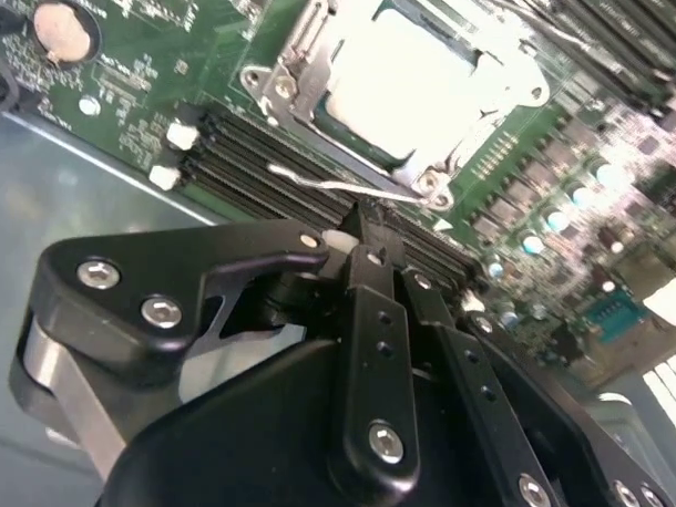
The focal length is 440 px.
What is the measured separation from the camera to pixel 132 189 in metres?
0.187

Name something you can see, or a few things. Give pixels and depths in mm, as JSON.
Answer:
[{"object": "cpu cover", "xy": [308, 72], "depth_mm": 161}, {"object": "seated cpu", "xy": [408, 79], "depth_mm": 159}, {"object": "locking lever", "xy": [342, 186], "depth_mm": 191}]

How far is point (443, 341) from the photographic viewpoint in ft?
0.313

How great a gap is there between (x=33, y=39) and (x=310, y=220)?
0.128 metres

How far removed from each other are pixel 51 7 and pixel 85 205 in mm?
71

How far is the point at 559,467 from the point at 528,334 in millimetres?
158

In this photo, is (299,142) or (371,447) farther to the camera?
(299,142)

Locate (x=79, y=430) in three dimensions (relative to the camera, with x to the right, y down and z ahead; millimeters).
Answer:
(-40, 28, 68)

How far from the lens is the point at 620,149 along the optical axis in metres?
0.177

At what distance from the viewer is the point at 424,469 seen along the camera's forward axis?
0.069 metres

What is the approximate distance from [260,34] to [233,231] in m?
0.098

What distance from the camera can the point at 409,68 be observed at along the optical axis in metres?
0.157

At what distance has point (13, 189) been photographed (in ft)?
0.580

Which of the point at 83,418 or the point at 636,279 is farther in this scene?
the point at 636,279

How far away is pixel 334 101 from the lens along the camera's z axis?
165 mm

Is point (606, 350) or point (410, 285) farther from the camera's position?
point (606, 350)

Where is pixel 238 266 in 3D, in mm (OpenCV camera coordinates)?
(-20, 3, 91)

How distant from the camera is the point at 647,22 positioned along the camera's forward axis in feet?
0.492
